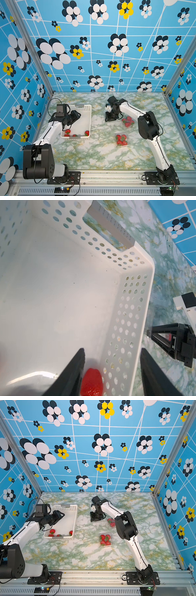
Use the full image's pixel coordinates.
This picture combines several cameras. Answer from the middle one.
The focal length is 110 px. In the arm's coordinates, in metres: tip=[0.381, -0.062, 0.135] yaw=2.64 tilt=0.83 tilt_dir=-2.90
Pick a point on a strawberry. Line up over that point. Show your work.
Strawberry: at (92, 382)
Where the gripper would land: (65, 326)
Error right in the image ~ 0.038 m
Error up in the image ~ -0.090 m
Image right, in the arm's axes = (cos(yaw), sin(yaw)) = (cos(2.64), sin(2.64)) = (-0.877, 0.481)
Image up, in the arm's axes = (-sin(yaw), cos(yaw)) = (-0.481, -0.877)
Move = error right * image right + error up * image up = 0.038 * (-0.877, 0.481) + (-0.090) * (-0.481, -0.877) = (0.010, 0.097) m
New position = tip + move = (0.381, -0.062) + (0.010, 0.097) = (0.391, 0.035) m
Length of the move = sqrt(0.010**2 + 0.097**2) = 0.098 m
Already lined up (within 0.02 m)? 0.098 >= 0.02, so no
